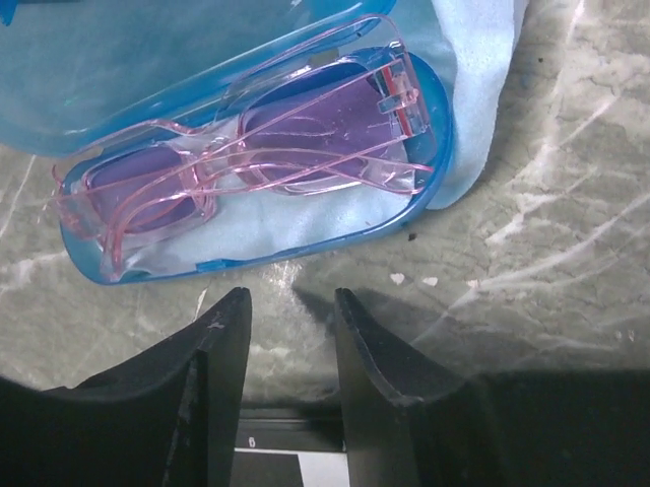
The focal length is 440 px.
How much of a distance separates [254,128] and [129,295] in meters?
0.112

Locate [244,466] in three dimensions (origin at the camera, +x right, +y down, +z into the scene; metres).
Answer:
(-0.029, 0.080, 0.156)

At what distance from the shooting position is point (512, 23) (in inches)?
4.26

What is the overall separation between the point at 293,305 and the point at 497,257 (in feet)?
0.242

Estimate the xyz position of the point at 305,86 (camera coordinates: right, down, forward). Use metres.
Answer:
(-0.006, -0.047, 0.131)

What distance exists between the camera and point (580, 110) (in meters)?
0.124

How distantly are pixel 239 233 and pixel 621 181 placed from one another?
115 millimetres

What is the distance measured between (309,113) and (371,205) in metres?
0.033

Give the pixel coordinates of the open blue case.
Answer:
(123,70)

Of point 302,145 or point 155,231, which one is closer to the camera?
point 302,145

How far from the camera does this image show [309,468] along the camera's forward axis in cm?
14.5

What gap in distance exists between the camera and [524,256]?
13.3 centimetres

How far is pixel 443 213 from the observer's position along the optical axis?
141 millimetres

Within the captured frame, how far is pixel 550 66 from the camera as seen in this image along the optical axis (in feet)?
0.414

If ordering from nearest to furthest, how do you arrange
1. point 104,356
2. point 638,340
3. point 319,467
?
point 638,340
point 319,467
point 104,356

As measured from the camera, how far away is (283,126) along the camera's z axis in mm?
135

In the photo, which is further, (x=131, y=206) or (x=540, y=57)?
(x=131, y=206)

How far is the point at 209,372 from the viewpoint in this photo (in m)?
0.082
